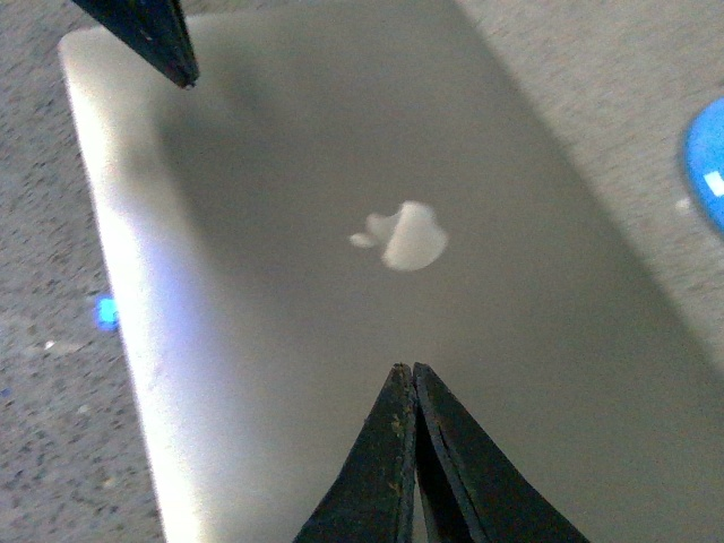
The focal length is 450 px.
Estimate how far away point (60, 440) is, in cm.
14.7
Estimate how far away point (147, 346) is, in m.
0.16
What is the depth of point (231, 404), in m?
0.15
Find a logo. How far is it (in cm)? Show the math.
Position in the image: (411, 238)
Edge pixels: (377, 214), (433, 261)
Size in the image = sqrt((433 - 377)^2 + (261 - 214)^2) = 73 px
Actual size ≈ 3.2 cm
Depth = focal length * actual size / size in the image = 450 * 3.2 / 73 = 19.7 cm
